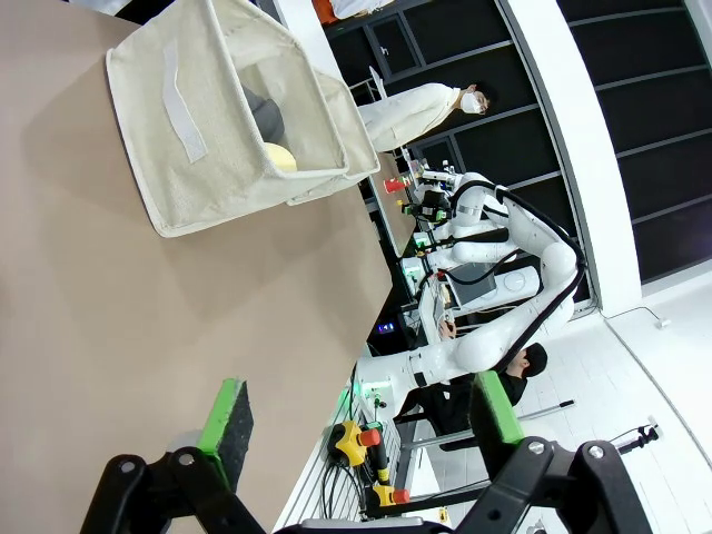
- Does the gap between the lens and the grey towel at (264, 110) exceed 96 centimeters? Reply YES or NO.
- NO
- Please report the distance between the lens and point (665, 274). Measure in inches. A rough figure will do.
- approximately 147 inches
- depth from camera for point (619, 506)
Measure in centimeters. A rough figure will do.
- approximately 7 centimeters
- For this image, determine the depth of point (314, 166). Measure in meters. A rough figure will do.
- approximately 0.58 meters
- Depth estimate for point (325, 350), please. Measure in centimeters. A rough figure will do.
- approximately 63 centimeters
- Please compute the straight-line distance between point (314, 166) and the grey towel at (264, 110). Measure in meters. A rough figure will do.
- approximately 0.12 meters
